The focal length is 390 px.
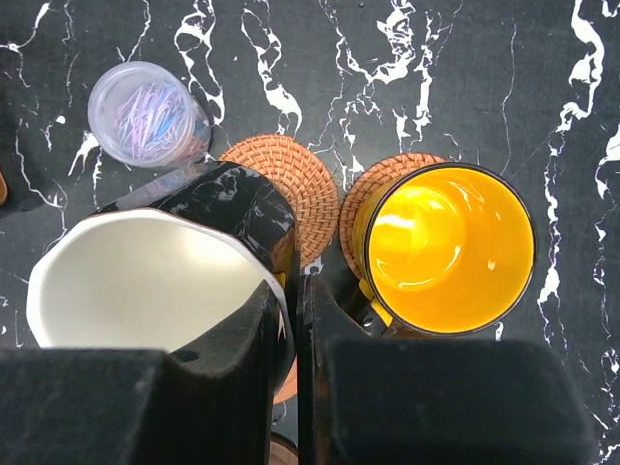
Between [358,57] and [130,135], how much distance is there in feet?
0.531

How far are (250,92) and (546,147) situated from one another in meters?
0.218

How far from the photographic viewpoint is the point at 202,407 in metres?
0.045

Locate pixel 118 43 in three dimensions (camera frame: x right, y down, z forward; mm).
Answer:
(-134, -133, 276)

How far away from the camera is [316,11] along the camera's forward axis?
0.276 m

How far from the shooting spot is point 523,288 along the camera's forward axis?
19.8cm

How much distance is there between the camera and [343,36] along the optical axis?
27.7 cm

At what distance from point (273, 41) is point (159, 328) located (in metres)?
0.215

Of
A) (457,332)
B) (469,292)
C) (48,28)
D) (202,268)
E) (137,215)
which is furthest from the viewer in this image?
(48,28)

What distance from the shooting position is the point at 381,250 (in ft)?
0.910

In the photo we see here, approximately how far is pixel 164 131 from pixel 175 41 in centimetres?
8.6

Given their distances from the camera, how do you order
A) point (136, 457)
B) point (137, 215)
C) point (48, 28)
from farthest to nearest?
point (48, 28) → point (137, 215) → point (136, 457)

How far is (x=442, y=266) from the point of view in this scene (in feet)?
0.903

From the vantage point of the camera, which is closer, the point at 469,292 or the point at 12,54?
the point at 469,292

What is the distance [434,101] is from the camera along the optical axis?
28.1 centimetres

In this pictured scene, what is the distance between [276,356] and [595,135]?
29.7 centimetres

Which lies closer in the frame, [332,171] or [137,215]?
[137,215]

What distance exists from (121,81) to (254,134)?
0.295 feet

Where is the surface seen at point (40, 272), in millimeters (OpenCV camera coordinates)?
(-79, 12, 115)

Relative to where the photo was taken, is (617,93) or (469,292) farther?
(617,93)

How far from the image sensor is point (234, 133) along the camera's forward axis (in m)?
0.281

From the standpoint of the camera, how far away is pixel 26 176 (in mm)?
282

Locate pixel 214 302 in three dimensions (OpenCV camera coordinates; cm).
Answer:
(-4.0, 2.9, 16.5)
